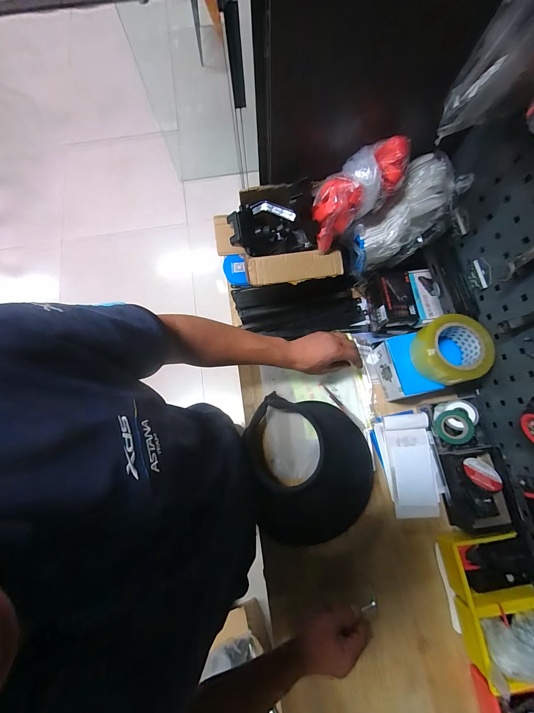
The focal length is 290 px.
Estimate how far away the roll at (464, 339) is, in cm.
52.9
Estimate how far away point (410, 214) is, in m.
0.521
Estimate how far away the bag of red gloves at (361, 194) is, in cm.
51.6
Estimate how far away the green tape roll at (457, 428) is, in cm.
56.0
